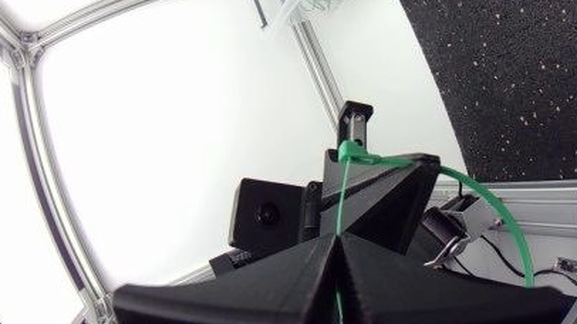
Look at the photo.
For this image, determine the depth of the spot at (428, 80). The spot at (428, 80) sits 51.7 centimetres from the camera.
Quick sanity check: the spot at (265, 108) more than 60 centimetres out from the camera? yes
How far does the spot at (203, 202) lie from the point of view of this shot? In this image, the depth of the spot at (203, 202) is roughly 76.5 centimetres.
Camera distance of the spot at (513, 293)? The range from the camera to the spot at (513, 293) is 4.5 centimetres.
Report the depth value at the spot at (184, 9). The distance between the lens and the spot at (184, 9) is 75.7 centimetres.
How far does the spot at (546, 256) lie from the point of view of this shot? The photo places the spot at (546, 256) at a depth of 39.2 centimetres.
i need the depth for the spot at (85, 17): The spot at (85, 17) lies at roughly 64.9 centimetres from the camera.
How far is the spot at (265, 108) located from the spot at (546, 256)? Straight-line distance, the spot at (265, 108) to the spot at (546, 256): 70.6 centimetres.
